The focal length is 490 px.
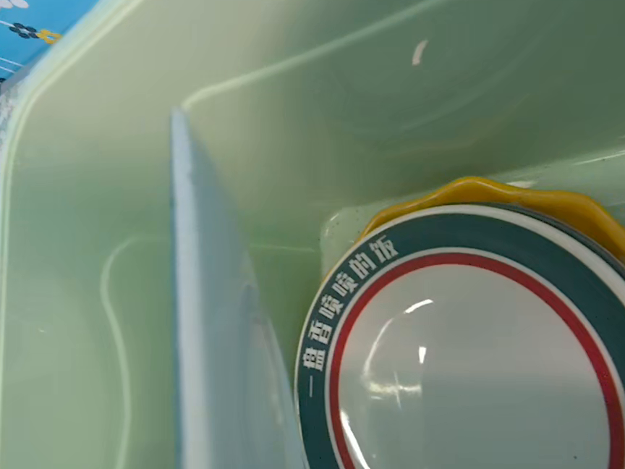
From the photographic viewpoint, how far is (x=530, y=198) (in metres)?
0.223

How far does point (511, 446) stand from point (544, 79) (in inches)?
5.82

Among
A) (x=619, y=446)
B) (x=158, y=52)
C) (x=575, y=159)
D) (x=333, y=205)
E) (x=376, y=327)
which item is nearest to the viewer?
(x=158, y=52)

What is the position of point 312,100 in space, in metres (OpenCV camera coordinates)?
(0.000, -0.046, 0.184)

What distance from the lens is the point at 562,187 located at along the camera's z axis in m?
0.240

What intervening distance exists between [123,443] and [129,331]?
45 millimetres

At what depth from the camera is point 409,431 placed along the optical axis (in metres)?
0.254

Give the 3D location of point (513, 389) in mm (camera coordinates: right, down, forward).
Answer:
(90, 66, 223)

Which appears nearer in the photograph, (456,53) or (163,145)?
(456,53)

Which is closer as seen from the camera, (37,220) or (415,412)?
(37,220)

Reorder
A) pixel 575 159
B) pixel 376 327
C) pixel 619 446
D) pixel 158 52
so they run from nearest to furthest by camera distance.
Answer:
pixel 158 52
pixel 619 446
pixel 575 159
pixel 376 327

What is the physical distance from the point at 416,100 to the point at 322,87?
0.116 feet

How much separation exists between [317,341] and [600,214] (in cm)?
14.9

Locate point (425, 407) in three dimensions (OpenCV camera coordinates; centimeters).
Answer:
(5.8, 8.4, 25.0)

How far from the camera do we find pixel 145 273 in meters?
0.217

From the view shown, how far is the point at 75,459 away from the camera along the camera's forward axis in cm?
18.5

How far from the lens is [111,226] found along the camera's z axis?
0.208 m

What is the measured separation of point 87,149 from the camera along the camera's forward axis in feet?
0.642

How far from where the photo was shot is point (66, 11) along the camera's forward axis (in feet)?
2.044

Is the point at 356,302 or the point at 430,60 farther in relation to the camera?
the point at 356,302

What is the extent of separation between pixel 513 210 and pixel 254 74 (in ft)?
0.412

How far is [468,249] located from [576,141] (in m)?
0.061

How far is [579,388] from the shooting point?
0.671 feet
